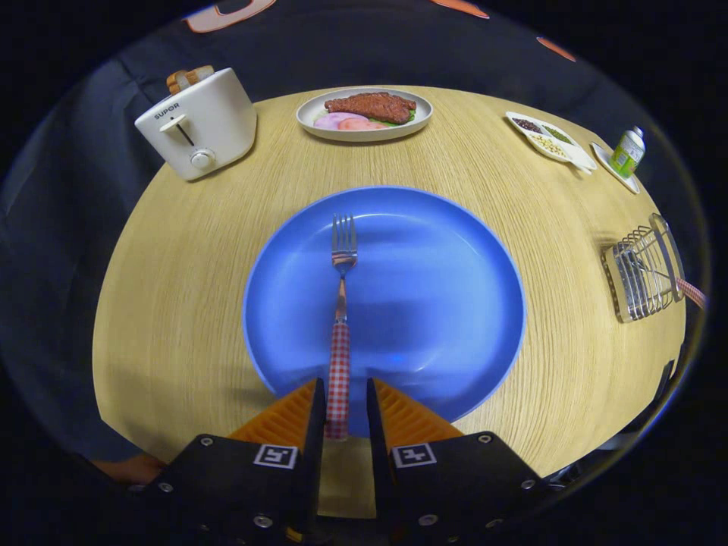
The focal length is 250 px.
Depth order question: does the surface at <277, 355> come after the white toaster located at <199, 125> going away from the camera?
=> No
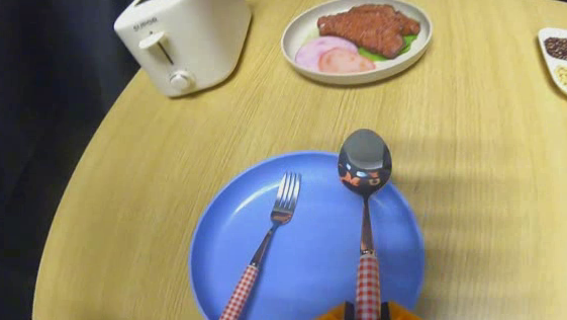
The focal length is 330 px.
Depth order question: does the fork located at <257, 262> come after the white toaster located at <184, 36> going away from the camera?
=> No
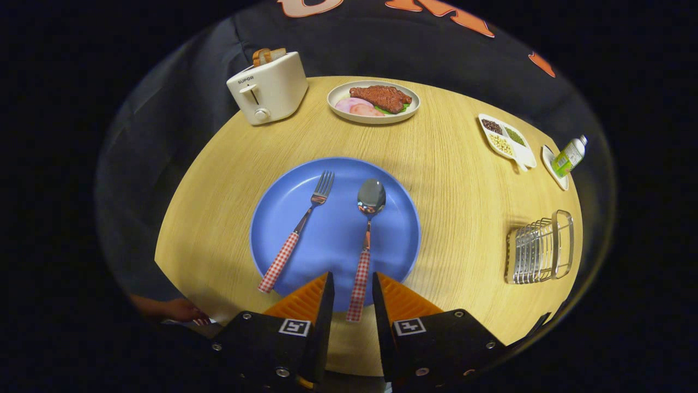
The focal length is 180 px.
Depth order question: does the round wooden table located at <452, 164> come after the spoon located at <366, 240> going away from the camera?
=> Yes
